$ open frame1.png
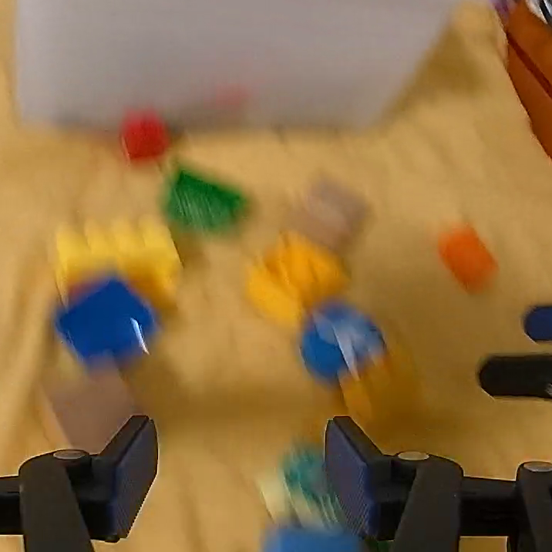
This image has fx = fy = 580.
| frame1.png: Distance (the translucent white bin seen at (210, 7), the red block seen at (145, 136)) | 7.7 centimetres |
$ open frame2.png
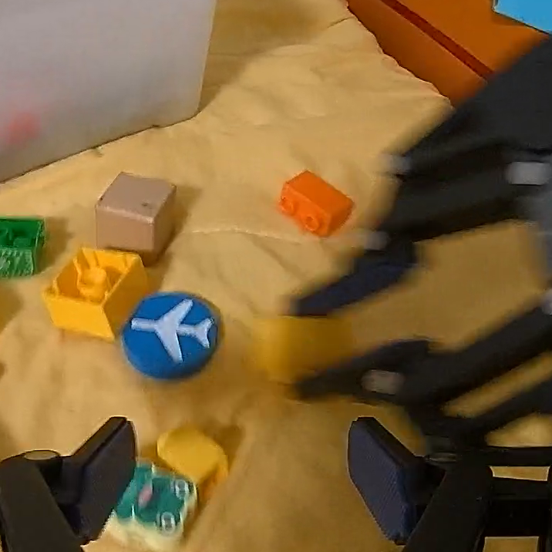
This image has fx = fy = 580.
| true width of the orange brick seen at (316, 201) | 3.7 centimetres |
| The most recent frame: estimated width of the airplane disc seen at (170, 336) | 4.0 centimetres |
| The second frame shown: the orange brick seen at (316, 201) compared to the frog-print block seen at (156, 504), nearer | The frog-print block |
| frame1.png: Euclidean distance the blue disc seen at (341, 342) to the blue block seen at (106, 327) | 10.1 centimetres |
